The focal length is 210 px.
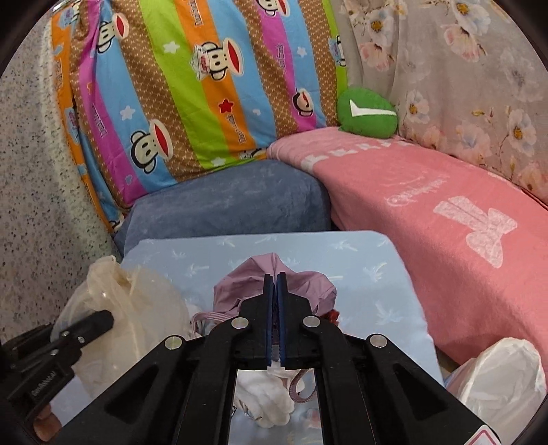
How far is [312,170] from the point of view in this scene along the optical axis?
2.387 ft

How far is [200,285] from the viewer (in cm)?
37.2

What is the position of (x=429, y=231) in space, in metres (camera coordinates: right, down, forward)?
(0.311, 0.002, 0.348)

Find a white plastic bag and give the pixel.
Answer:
(503, 376)

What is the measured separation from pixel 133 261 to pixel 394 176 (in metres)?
0.773

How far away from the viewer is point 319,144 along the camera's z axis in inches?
34.37

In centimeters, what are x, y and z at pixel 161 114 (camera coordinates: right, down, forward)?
(-45.6, -46.5, 66.9)

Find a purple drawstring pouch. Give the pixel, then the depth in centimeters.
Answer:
[298,284], 15.7 centimeters

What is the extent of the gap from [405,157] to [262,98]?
2.152ft

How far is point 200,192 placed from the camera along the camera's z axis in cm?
77.3

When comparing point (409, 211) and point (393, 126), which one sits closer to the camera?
point (409, 211)

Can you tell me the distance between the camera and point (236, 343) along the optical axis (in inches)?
2.79

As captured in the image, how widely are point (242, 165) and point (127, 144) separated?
544 mm

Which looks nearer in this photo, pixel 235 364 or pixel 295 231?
pixel 235 364

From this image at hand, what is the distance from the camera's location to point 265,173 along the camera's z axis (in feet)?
2.791

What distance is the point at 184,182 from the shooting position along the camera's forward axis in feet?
2.880

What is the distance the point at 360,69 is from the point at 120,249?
1554mm

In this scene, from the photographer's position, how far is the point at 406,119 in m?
0.847

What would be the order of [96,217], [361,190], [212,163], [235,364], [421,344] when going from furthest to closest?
[212,163]
[96,217]
[361,190]
[421,344]
[235,364]
